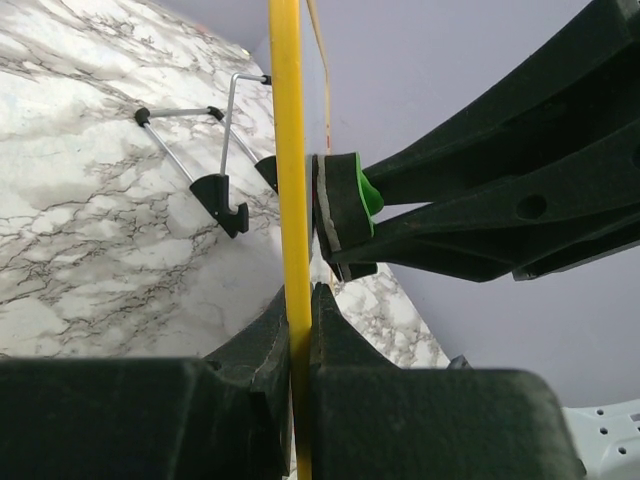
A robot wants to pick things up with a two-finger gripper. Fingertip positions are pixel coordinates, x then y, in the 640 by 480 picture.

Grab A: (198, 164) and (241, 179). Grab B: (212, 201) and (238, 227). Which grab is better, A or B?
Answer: A

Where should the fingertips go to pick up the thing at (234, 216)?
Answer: [[207, 216], [232, 200]]

